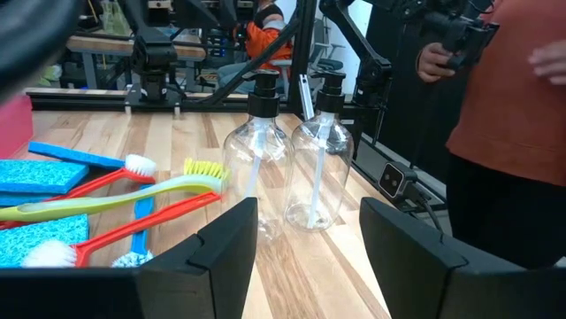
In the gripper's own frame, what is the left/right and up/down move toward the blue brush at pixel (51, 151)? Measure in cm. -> left 34.0 / down 6.6
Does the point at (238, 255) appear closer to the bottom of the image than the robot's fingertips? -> yes
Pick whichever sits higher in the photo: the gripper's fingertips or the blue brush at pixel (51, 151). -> the blue brush at pixel (51, 151)
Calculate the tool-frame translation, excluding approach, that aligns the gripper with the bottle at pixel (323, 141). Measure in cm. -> right 3.0 / down 2.8
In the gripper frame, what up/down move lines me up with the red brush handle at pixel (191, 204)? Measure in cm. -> down 11.0
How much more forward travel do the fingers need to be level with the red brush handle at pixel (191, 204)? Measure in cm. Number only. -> 21.2
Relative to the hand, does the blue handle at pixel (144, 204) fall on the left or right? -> left
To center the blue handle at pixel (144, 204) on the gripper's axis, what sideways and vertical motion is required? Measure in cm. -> left 18.3 / down 11.2
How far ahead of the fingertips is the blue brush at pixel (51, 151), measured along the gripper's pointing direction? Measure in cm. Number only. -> 28.3
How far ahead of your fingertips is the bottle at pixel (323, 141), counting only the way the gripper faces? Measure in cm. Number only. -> 20.1
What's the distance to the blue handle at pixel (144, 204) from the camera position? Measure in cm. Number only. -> 35.1
